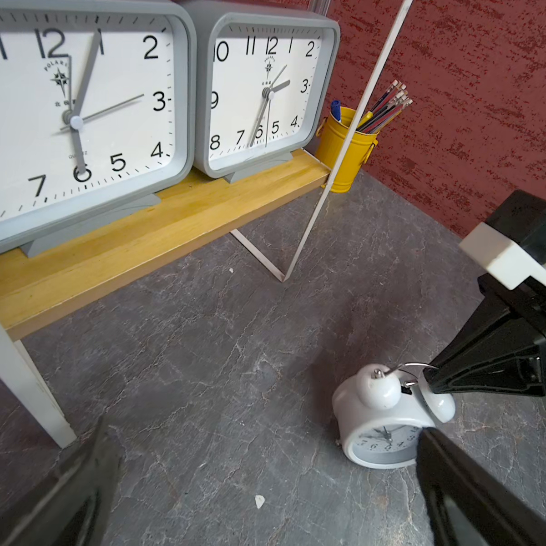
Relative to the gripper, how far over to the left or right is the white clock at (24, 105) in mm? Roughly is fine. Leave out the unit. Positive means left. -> +107
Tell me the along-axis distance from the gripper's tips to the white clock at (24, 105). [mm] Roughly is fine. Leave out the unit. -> 91
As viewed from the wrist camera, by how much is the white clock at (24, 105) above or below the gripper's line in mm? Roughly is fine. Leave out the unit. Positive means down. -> -88
